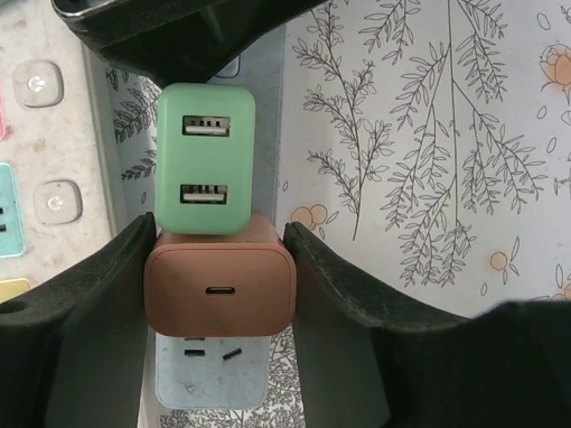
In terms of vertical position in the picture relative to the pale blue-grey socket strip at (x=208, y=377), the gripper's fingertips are further up.
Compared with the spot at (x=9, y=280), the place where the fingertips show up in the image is higher.
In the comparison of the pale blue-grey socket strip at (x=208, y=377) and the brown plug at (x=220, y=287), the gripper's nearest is the brown plug.
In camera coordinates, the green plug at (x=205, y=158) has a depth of 11cm.
